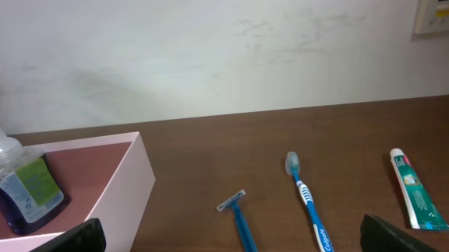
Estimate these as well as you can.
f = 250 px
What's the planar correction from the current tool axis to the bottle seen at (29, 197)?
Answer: left 26.8 centimeters; down 14.2 centimeters
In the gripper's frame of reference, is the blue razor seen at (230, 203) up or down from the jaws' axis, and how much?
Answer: down 15.2 centimeters
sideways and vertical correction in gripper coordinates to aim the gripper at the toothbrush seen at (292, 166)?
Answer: right 10.1 centimeters; down 12.6 centimeters
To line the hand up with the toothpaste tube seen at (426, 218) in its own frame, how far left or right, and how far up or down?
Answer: right 22.0 centimeters; down 12.2 centimeters
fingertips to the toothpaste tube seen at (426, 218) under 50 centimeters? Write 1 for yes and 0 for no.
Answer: 1
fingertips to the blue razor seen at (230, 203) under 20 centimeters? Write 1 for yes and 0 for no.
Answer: 0
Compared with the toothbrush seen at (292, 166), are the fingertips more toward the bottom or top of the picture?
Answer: bottom
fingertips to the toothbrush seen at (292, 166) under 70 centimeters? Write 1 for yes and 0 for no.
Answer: 1
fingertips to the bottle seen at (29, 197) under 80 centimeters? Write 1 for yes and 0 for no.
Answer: 1
